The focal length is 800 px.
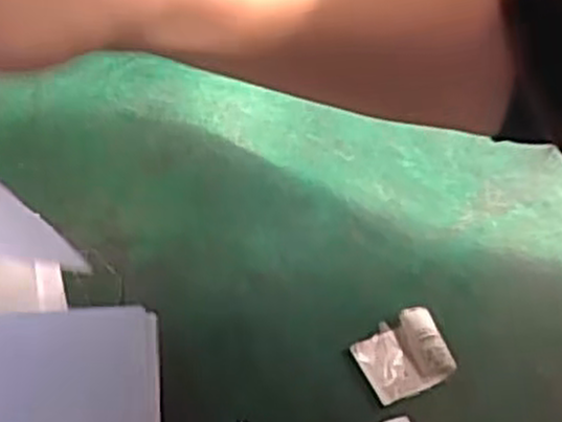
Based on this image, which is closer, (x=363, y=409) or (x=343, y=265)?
(x=363, y=409)

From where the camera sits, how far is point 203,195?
2.183ft

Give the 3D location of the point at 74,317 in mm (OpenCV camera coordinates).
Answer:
(-136, 70, 528)

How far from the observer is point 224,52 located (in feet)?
0.964

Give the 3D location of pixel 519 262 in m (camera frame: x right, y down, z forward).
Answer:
(0.185, 0.038, 0.656)

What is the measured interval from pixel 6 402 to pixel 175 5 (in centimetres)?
34.6

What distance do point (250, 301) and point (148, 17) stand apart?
1.215ft

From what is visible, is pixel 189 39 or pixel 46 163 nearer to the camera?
pixel 189 39

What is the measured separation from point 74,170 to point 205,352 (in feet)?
0.601

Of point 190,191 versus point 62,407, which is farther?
point 190,191

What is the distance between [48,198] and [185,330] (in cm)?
15.4

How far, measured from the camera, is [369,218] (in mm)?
672

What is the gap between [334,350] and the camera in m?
0.599

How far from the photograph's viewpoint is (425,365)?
587mm

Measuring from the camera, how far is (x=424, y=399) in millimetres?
580

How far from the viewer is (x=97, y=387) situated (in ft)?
1.708

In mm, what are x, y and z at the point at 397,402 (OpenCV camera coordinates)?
(78, 130, 578)

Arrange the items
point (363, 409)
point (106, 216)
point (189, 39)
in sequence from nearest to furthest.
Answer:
point (189, 39) < point (363, 409) < point (106, 216)

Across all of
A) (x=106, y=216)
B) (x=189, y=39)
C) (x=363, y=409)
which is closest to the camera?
(x=189, y=39)

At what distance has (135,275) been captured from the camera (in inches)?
23.96

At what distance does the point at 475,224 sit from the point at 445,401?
0.520 ft

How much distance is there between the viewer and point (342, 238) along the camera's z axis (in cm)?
65.6

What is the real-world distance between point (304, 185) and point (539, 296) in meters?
0.199
